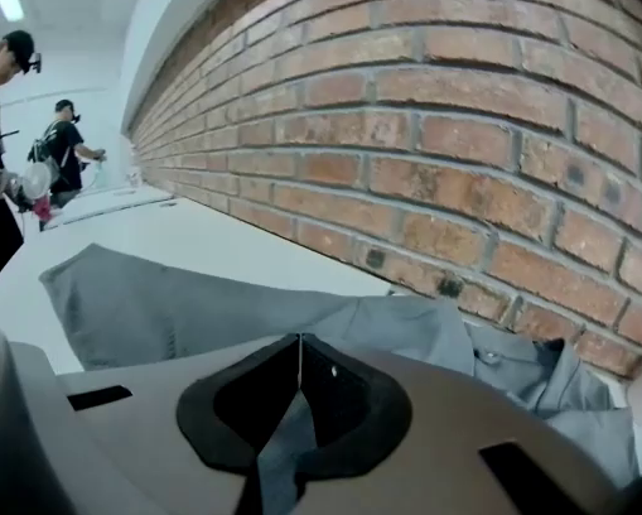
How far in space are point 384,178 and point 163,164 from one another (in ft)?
3.656

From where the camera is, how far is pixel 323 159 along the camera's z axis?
273mm

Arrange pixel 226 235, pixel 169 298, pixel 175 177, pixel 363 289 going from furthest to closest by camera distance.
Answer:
1. pixel 175 177
2. pixel 226 235
3. pixel 363 289
4. pixel 169 298

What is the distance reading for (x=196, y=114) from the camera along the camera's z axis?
1.418 feet

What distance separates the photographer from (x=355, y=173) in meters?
0.255

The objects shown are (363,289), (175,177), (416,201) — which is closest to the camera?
(416,201)

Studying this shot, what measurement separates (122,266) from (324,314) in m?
0.302

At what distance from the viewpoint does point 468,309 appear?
0.223 m

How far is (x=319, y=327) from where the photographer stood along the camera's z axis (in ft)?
0.587

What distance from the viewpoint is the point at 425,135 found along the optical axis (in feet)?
0.616

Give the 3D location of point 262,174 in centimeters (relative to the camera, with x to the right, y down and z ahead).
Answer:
(-11.6, -16.9, 35.4)

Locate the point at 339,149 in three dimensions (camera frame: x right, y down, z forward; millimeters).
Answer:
(30, -156, 253)

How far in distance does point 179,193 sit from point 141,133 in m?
1.189

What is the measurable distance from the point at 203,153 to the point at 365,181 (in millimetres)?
514

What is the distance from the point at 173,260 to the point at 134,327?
159 mm

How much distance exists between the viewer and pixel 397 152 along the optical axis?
21.3 centimetres

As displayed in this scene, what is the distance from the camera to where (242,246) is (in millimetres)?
333

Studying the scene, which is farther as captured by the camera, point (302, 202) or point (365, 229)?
point (302, 202)

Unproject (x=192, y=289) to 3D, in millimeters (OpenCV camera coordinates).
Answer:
(-151, 40, 195)

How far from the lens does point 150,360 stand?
0.124 metres

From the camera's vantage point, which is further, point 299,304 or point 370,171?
point 370,171

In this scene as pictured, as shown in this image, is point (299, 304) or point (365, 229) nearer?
point (299, 304)

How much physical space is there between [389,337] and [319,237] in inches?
7.97
